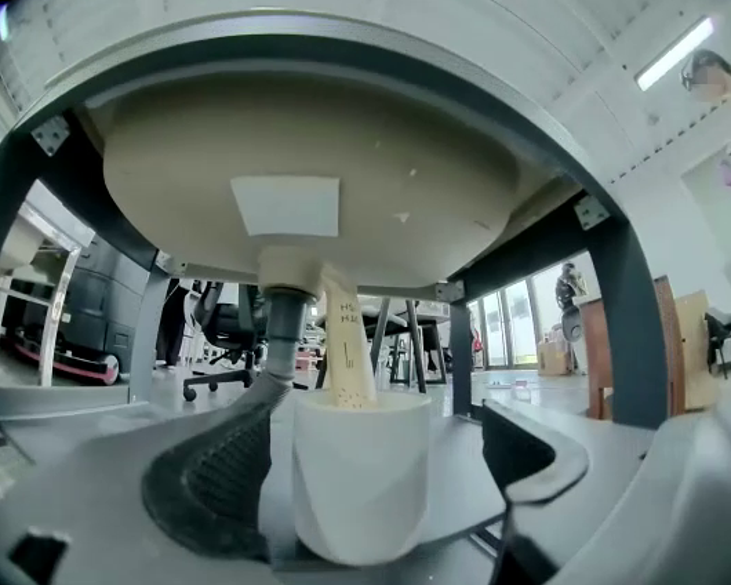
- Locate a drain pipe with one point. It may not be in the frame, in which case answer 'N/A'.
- (288, 324)
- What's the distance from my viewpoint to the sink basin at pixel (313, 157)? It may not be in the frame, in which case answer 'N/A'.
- About 5.1 in from the camera.
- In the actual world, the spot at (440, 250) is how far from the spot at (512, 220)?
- approx 6.7 in
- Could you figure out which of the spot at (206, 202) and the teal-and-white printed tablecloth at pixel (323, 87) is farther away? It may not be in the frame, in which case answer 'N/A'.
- N/A
